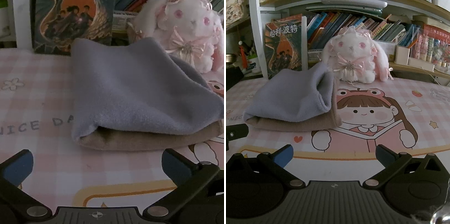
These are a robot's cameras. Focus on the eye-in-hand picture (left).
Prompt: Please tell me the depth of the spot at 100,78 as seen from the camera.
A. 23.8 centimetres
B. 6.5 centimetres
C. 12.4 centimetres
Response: A

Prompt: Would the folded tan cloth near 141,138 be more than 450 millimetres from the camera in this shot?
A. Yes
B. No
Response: B

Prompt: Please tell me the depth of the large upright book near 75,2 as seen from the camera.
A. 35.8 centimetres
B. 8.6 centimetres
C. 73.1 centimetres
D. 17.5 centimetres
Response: A

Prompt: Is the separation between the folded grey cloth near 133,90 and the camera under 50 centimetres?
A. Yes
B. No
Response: A

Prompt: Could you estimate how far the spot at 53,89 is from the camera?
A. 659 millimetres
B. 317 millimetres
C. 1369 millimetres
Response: B

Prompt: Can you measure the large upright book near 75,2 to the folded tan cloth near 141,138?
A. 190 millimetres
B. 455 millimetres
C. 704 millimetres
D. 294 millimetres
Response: D

